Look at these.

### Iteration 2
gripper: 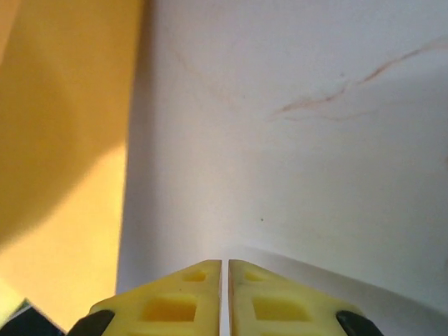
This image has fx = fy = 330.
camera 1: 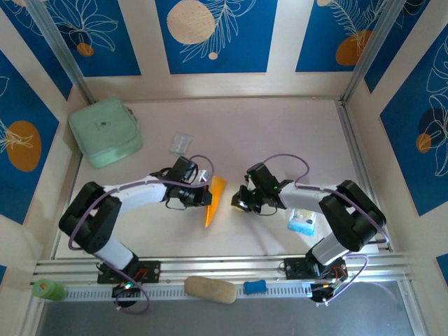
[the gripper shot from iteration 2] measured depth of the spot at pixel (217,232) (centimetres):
12.2

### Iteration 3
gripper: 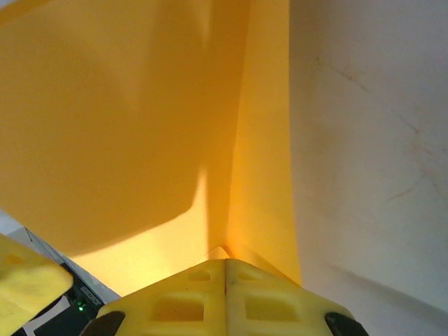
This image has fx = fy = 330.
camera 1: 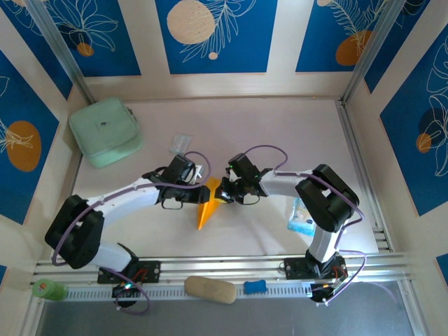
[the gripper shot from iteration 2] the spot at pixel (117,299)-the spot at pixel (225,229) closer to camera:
spot at pixel (117,299)
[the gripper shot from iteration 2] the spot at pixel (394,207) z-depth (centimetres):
7.3
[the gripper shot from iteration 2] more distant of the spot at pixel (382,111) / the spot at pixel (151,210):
spot at pixel (151,210)
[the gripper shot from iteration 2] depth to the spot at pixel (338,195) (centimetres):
8.1
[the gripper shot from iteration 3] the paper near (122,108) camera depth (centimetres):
8.4
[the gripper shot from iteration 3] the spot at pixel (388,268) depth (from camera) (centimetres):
8.3
